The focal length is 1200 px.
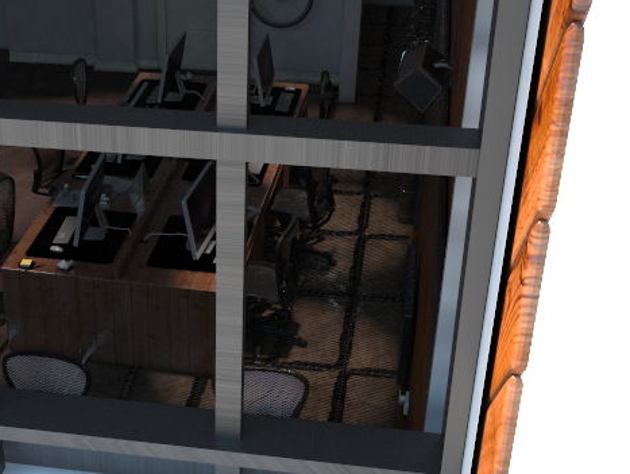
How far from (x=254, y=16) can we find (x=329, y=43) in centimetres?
92

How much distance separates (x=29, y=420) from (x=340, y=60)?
11569 millimetres

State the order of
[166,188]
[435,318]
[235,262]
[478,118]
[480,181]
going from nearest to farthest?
[480,181] < [235,262] < [478,118] < [435,318] < [166,188]

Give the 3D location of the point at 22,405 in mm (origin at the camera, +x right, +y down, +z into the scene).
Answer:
(-724, 417, 2894)

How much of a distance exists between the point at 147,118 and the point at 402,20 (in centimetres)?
1410

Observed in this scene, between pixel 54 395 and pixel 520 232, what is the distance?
4.39 ft

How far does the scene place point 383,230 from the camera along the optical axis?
437 inches

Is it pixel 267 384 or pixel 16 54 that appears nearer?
pixel 267 384

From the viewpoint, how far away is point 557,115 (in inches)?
73.6

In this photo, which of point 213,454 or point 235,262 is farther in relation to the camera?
point 213,454

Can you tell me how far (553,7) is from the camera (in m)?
2.00

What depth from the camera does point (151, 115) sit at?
2.50m

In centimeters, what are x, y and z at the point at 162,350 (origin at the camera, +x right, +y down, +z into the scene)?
(-114, 85, 888)

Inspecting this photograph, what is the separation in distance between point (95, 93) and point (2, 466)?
1112 cm

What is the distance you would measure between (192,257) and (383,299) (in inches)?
72.9

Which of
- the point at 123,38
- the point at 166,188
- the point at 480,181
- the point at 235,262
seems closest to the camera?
the point at 480,181

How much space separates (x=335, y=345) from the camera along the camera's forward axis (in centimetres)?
937

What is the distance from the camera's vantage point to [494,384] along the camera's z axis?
2331 millimetres

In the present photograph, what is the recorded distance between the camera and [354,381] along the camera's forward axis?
8962 millimetres

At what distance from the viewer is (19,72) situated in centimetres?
1428

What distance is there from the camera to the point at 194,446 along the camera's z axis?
2793 mm

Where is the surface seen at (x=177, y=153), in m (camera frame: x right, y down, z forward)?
(-0.28, -0.17, 2.46)
